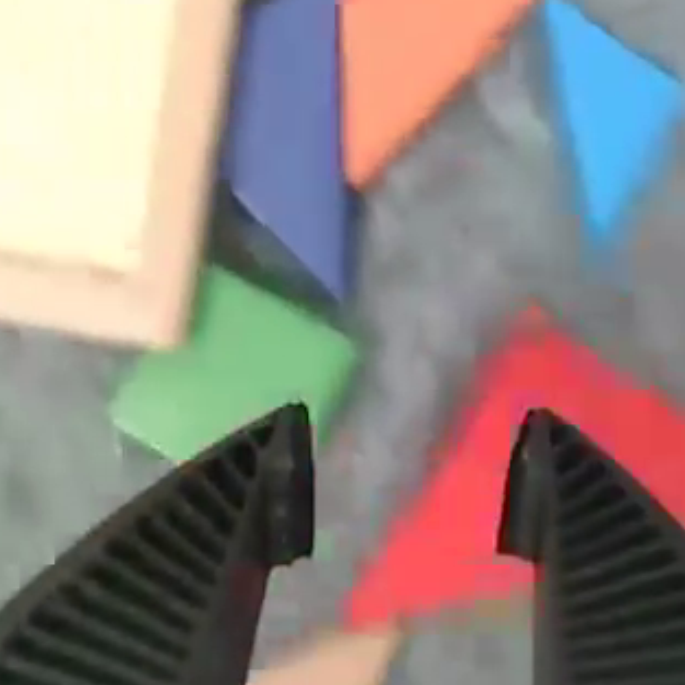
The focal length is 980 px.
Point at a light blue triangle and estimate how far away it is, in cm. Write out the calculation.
Position in the image: (609, 112)
Opposite edges: (554, 122), (684, 91)
Span in pixels = √((684 − 554)² + (122 − 91)²) = 134 px
True span ≈ 2.5 cm
Distance = focal length × true span ÷ span in pixels = 980 × 2.5 ÷ 134 = 18.3 cm
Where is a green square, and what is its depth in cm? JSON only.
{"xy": [228, 384], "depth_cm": 18.0}
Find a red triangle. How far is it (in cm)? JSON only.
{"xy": [646, 443], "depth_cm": 19.3}
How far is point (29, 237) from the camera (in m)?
0.181
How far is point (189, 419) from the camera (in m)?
0.181
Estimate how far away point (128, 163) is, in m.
0.182
